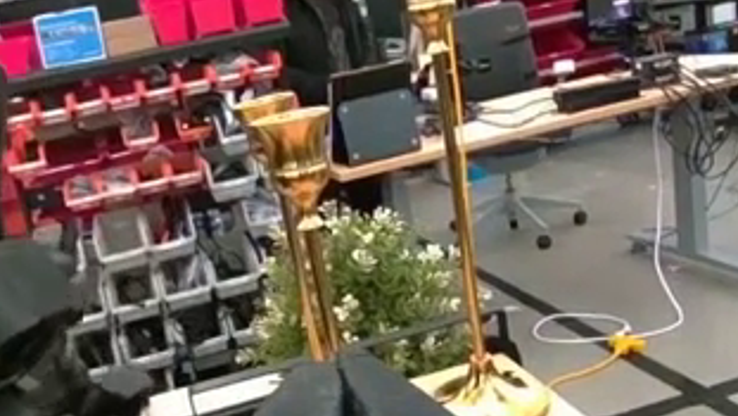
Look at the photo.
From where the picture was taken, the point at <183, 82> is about 224cm away.
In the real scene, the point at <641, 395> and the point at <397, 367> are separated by 205cm, point to point.
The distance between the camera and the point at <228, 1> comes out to 225cm.
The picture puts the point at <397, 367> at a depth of 56cm.
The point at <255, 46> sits 229cm from the camera.
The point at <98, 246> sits 225cm from the camera.
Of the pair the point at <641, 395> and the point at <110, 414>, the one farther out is the point at <641, 395>.
